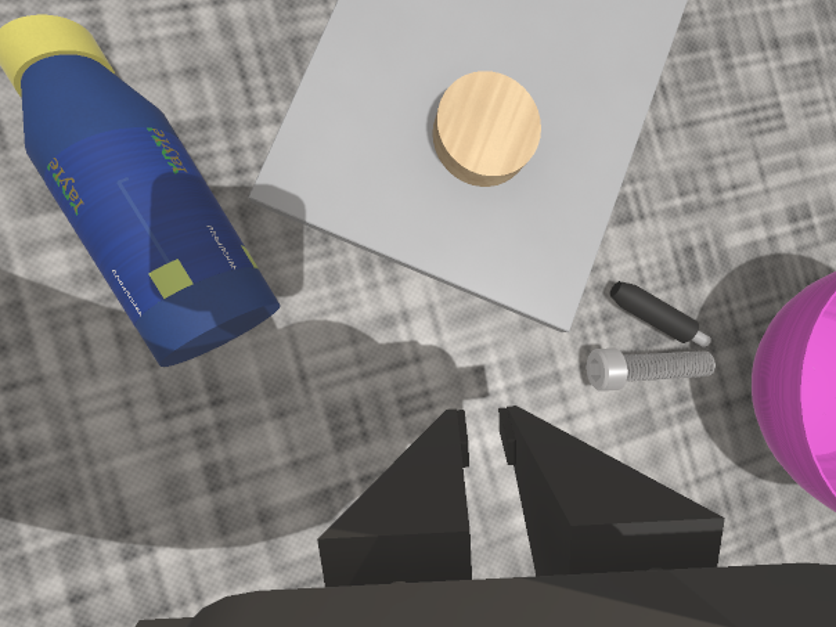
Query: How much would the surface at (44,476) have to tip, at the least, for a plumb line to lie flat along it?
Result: 90 deg
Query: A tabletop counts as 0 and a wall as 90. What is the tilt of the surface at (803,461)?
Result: 87 deg
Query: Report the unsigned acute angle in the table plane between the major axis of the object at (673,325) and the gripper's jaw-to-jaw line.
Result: 31 deg
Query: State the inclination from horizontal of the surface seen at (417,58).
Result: 0 deg
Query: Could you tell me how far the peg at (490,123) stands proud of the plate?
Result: 0.013 m
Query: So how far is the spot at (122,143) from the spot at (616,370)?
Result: 0.196 m
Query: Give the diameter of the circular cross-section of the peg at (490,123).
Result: 0.044 m
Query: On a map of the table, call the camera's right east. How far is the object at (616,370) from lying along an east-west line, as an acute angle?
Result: 2 deg
